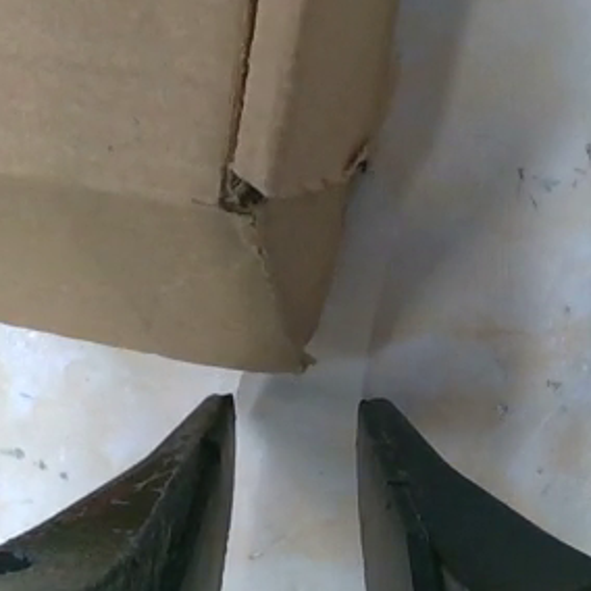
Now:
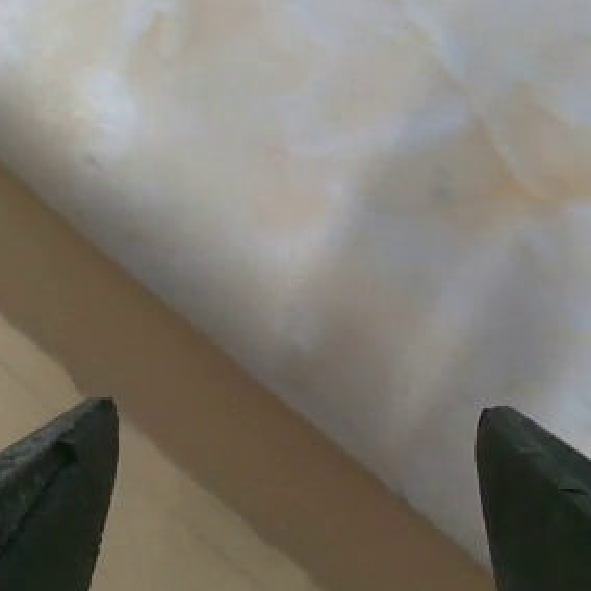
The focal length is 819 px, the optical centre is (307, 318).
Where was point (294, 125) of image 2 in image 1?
out of view
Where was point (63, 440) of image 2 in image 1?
on the gripper
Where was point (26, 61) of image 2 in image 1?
out of view
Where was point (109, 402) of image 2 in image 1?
on the gripper
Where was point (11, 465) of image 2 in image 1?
on the gripper
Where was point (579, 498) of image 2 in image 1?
on the gripper
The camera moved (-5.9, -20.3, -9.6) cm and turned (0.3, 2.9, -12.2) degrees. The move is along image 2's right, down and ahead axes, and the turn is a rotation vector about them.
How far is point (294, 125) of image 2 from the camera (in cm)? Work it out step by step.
Same point in image 1: out of view, so can't triangulate
Depth by eye ≈ 21.9 cm
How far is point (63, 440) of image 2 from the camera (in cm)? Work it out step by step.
Same point in image 1: it moves with the camera, so can't triangulate
Depth by eye ≈ 12.0 cm
